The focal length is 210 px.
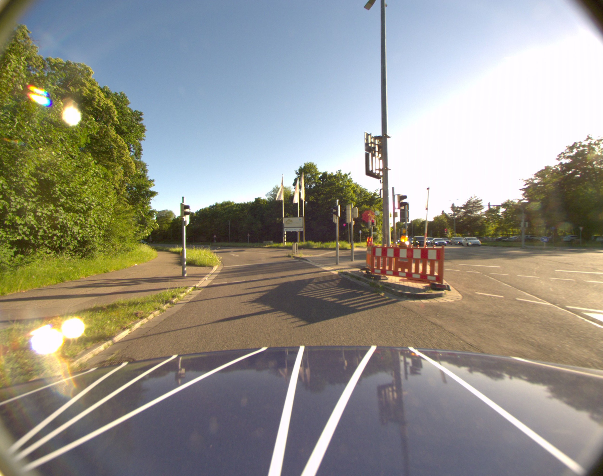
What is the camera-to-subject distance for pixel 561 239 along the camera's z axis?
50.9 m

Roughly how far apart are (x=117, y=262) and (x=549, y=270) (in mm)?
21188

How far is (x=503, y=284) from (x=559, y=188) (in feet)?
158

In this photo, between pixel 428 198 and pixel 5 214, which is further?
pixel 5 214

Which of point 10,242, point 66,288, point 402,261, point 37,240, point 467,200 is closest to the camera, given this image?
point 402,261

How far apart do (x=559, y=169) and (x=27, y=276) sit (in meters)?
64.0

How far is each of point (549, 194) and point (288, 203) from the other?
52549mm

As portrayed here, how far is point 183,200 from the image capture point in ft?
30.3

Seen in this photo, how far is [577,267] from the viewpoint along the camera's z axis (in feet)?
32.5

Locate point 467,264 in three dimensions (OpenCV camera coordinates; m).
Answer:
(8.91, 1.32, 11.48)

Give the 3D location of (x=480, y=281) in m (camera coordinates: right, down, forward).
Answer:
(6.11, 1.41, 7.30)

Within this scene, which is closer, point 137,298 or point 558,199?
point 137,298

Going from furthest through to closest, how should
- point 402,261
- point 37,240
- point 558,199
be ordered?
1. point 558,199
2. point 37,240
3. point 402,261

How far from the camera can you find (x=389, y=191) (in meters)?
10.8

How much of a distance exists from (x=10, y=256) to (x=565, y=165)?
62.5 meters

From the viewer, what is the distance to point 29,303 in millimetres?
5595

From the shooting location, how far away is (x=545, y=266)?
10400mm

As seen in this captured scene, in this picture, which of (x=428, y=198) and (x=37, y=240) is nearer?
(x=428, y=198)

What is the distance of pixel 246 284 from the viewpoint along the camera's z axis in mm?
8110

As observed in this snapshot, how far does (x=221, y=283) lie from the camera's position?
8436 millimetres

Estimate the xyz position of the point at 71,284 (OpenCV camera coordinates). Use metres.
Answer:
(-8.63, 1.66, 7.91)

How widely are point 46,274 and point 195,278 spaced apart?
201 inches

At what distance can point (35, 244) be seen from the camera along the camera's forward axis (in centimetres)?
945
